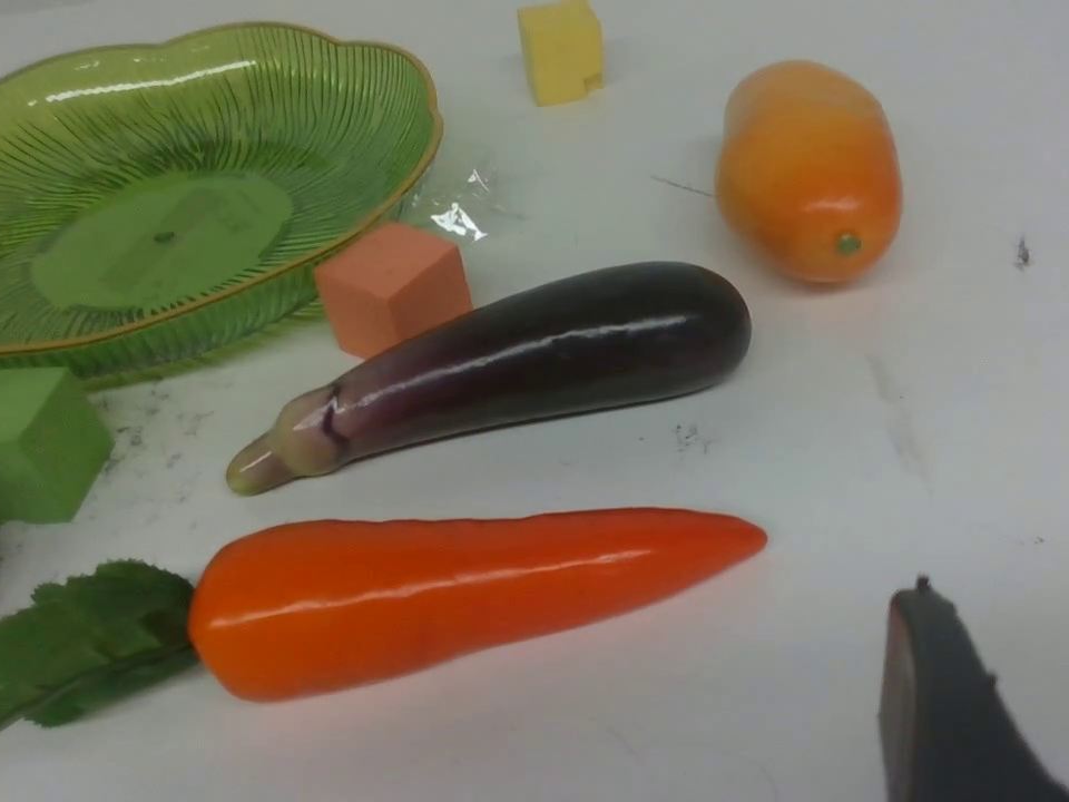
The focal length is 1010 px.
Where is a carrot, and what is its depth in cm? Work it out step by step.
Position in the image: (340, 603)
Endpoints: (189, 628), (763, 532)
Size in the image = √((763 - 189)² + (628 - 532)²) = 582 px
Real size ≈ 14.9 cm
Depth = focal length × real size / size in the image = 1010 × 14.9 / 582 = 25.9 cm
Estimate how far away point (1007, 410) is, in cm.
32.1
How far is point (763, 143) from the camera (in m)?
0.351
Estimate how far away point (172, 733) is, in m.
0.259
